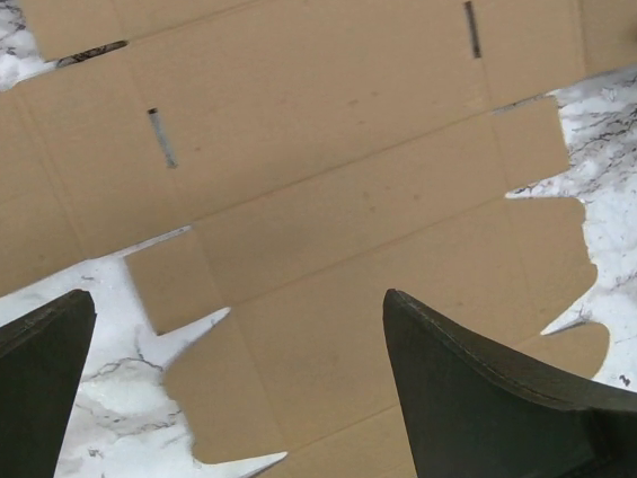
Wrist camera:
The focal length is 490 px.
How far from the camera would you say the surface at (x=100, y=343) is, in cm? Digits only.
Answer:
23.9
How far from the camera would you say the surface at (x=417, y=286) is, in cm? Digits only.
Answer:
29.0
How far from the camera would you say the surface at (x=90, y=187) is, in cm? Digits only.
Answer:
23.1
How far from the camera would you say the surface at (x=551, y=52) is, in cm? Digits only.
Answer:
28.8
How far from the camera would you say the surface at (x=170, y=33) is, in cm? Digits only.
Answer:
23.6
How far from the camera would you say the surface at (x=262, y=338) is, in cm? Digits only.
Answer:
26.5
